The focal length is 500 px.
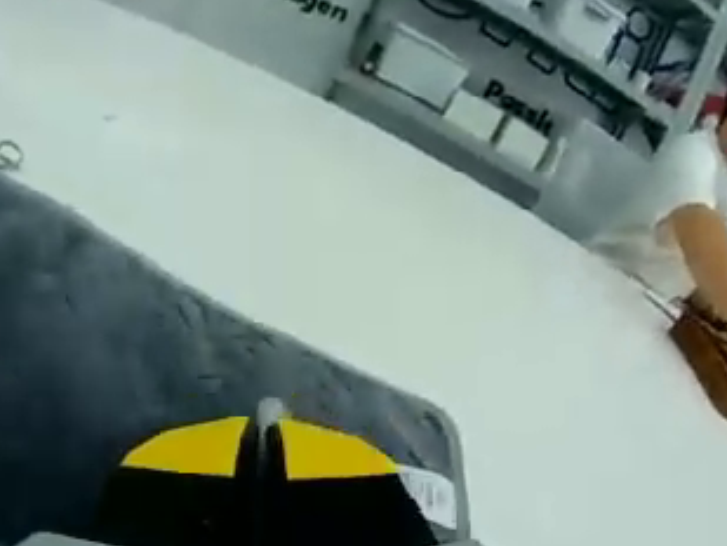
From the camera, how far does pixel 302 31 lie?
2454 millimetres

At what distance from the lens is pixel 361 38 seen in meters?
2.452

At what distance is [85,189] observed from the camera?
12.16 inches

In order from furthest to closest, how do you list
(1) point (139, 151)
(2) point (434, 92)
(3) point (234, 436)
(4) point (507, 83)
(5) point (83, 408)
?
(4) point (507, 83), (2) point (434, 92), (1) point (139, 151), (5) point (83, 408), (3) point (234, 436)

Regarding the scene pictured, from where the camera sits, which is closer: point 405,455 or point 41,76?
point 405,455

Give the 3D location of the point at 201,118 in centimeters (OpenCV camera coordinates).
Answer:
(-18.7, -17.9, 53.8)

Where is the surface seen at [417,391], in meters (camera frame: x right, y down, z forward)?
(0.038, 0.079, 0.325)

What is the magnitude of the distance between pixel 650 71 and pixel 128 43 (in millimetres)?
2779

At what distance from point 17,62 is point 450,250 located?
54.6 cm

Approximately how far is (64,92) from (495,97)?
97.91 inches

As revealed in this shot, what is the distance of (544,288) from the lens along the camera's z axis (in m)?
0.651

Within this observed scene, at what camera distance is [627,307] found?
824 millimetres

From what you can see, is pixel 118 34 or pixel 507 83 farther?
pixel 507 83

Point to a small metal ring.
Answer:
(3, 156)

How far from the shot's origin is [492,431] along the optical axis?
32.9cm

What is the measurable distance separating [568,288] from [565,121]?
2.197 metres

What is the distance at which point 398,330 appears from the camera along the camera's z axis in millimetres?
378

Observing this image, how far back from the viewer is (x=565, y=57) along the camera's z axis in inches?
94.51
